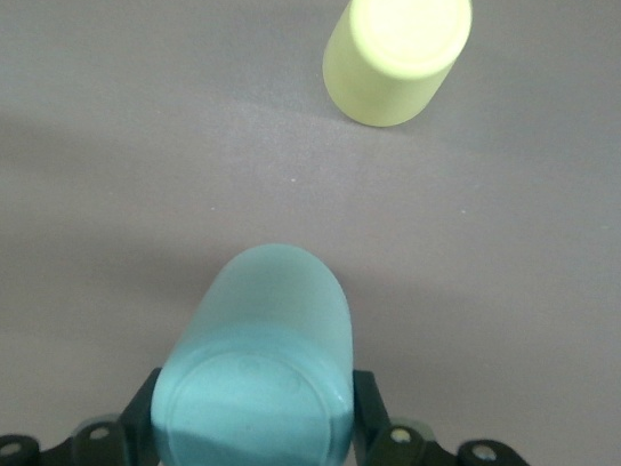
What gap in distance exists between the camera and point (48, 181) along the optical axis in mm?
286

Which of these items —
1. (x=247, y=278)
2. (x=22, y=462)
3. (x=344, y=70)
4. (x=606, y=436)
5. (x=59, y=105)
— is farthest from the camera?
(x=606, y=436)

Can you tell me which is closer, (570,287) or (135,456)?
(135,456)

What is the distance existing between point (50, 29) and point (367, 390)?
296 millimetres

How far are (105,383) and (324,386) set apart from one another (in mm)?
241

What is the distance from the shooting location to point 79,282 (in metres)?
0.291

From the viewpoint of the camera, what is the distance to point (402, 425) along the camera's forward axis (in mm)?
116

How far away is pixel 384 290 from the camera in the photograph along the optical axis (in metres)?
0.295

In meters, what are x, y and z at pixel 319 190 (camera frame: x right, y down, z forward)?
(0.005, -0.028, 0.289)

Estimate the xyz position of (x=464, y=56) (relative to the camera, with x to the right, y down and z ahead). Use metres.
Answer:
(0.098, -0.113, 0.284)

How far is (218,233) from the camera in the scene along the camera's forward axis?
29.0 centimetres

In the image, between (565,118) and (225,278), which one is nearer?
(225,278)

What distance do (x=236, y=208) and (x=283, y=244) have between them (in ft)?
0.129

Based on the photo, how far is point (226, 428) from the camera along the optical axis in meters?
0.115

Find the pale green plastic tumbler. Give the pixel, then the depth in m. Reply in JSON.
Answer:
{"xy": [256, 402], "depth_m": 0.114}

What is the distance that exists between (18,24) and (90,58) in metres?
0.052

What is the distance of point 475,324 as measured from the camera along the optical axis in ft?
0.975

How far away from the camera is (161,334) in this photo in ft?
0.967
